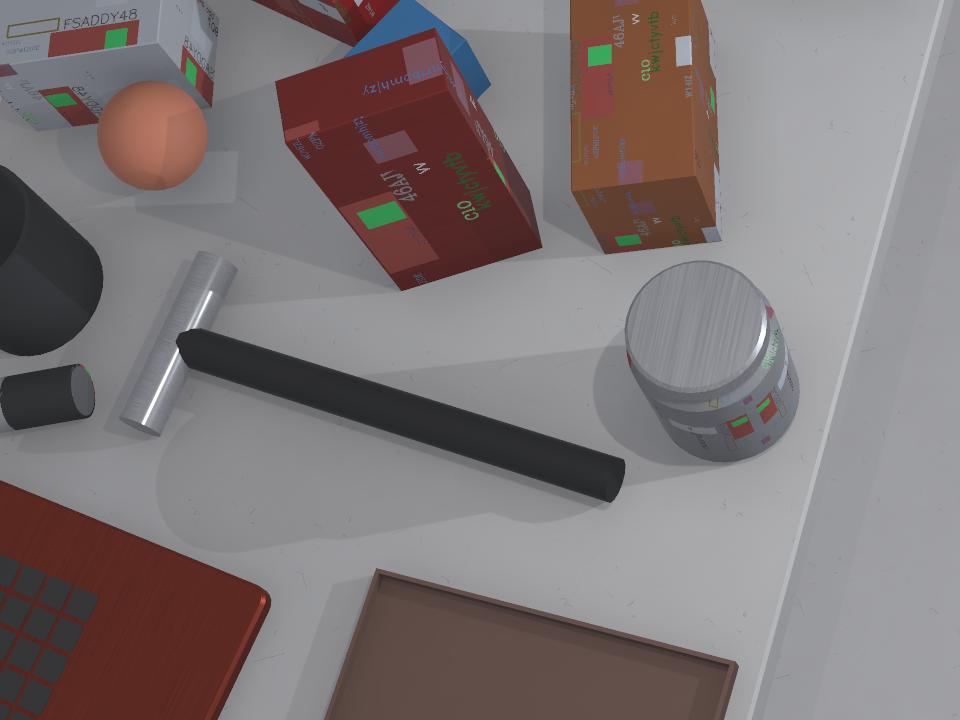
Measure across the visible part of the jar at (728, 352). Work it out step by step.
Actual span ≈ 7.4 cm
Edge pixels: (645, 395), (779, 327)
Span in the image = √((779 − 645)² + (395 − 327)²) = 150 px
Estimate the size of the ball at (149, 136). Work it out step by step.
Actual span ≈ 6.5 cm
Edge pixels: (97, 136), (207, 136)
Span in the image = 207 − 97 = 110 px
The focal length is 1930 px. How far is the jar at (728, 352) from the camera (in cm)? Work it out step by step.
Depth = focal length × actual span ÷ span in the image = 1930 × 7.4 ÷ 150 = 95.2 cm
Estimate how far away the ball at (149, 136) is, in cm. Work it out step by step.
Depth = focal length × actual span ÷ span in the image = 1930 × 6.5 ÷ 110 = 114.0 cm
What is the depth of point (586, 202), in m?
1.04
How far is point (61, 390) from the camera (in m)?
1.13
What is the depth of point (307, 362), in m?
1.10
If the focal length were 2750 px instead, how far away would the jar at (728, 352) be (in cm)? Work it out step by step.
Depth = focal length × actual span ÷ span in the image = 2750 × 7.4 ÷ 150 = 135.7 cm
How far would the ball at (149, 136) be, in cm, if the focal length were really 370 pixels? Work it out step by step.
Depth = focal length × actual span ÷ span in the image = 370 × 6.5 ÷ 110 = 21.9 cm
